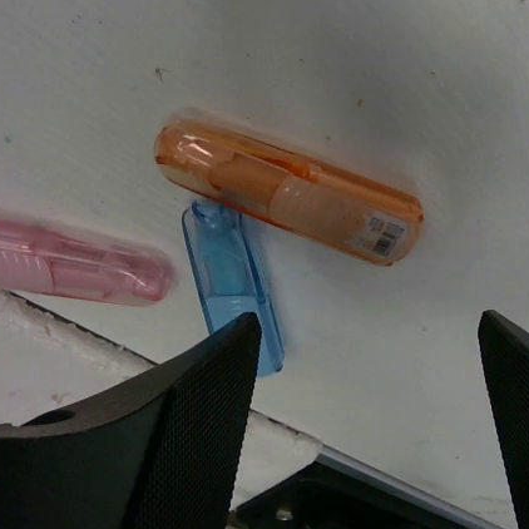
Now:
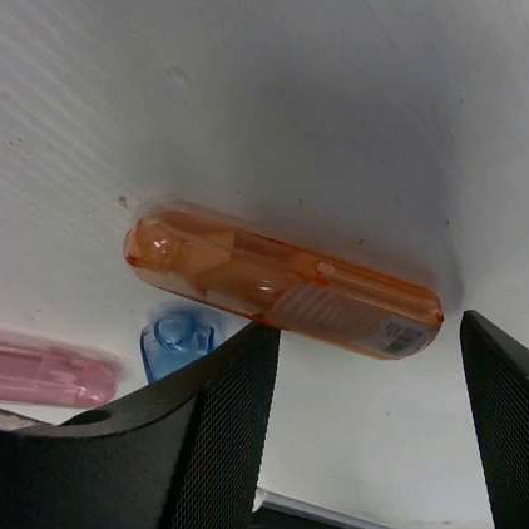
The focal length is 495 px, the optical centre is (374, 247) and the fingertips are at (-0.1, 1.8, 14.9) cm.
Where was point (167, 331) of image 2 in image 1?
[203, 207]
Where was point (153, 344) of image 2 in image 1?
[192, 219]
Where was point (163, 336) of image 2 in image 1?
[200, 211]
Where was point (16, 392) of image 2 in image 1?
[87, 281]
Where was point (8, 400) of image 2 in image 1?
[79, 292]
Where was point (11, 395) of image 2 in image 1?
[83, 284]
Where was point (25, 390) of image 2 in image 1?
[94, 278]
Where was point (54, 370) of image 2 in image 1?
[115, 263]
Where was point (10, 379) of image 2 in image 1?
[83, 266]
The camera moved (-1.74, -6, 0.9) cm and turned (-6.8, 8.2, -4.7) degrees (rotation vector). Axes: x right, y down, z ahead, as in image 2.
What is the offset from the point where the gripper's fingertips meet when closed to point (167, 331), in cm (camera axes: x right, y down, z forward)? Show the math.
In image 1: (203, 207)
Lens distortion: small
With the camera's turn undone = (203, 207) rotated by (6.8, -8.2, 4.7) degrees = (122, 124)
Disparity in y = 124 - 331 = -207 px
Pixels from centre = 124 - 247 = -123 px
Depth = (focal length * move down - pixels from centre * move ahead) / disparity = (495 * (-6) - (-123) * 0.9) / (-207) = (-2970 - (-110.7)) / (-207) = -2859.3 / (-207) = 13.8 cm
Right of the camera = (x - centre x) * depth / focal length = (167 - 374) * 13.8 / 495 = -5.8 cm
Down from the camera = (y - centre y) * depth / focal length = (331 - 247) * 13.8 / 495 = 2.3 cm
Offset = (right, down, depth) - fingertips = (-5.8, 2.3, 13.8) - (-0.1, 1.8, 14.9) = (-5.7, 0.5, -1.1) cm
If I closed now, would that point be between the fingertips? no
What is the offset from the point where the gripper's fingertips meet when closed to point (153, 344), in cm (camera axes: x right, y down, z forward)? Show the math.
In image 1: (192, 219)
Lens distortion: small
With the camera's turn undone = (192, 219) rotated by (6.8, -8.2, 4.7) degrees = (108, 136)
Disparity in y = 136 - 344 = -208 px
Pixels from centre = 136 - 247 = -111 px
Depth = (focal length * move down - pixels from centre * move ahead) / disparity = (495 * (-6) - (-111) * 0.9) / (-208) = (-2970 - (-99.9)) / (-208) = -2870.1 / (-208) = 13.8 cm
Right of the camera = (x - centre x) * depth / focal length = (153 - 374) * 13.8 / 495 = -6.2 cm
Down from the camera = (y - centre y) * depth / focal length = (344 - 247) * 13.8 / 495 = 2.7 cm
Offset = (right, down, depth) - fingertips = (-6.2, 2.7, 13.8) - (-0.1, 1.8, 14.9) = (-6.1, 0.9, -1.1) cm
If I closed now, would that point be between the fingertips? no
